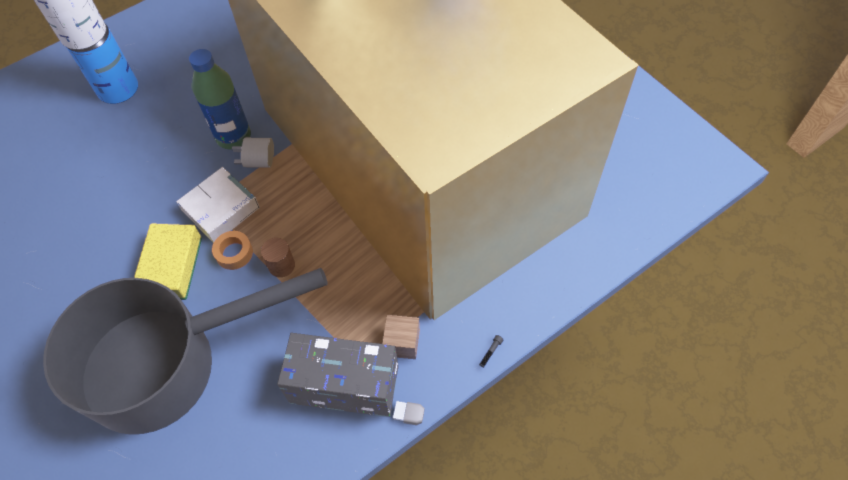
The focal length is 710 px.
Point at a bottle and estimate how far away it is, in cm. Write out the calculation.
Pixel: (218, 101)
Edges: (200, 106), (235, 90)
Apparent size = sqrt((235 - 200)^2 + (106 - 90)^2) = 38 px
Physical size ≈ 5.3 cm
Depth = focal length * physical size / apparent size = 710 * 5.3 / 38 = 99.0 cm
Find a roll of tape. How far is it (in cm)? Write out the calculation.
Pixel: (236, 259)
Edges: (215, 258), (249, 241)
Apparent size = sqrt((249 - 215)^2 + (258 - 241)^2) = 38 px
Physical size ≈ 5.1 cm
Depth = focal length * physical size / apparent size = 710 * 5.1 / 38 = 95.3 cm
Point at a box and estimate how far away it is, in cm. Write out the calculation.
Pixel: (339, 374)
Edges: (282, 366), (395, 381)
Apparent size = sqrt((395 - 282)^2 + (381 - 366)^2) = 114 px
Physical size ≈ 13.3 cm
Depth = focal length * physical size / apparent size = 710 * 13.3 / 114 = 82.8 cm
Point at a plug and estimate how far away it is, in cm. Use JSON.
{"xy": [409, 413], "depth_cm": 85.7}
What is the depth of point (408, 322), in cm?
88.7
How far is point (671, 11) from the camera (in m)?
2.39
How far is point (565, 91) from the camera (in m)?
0.73
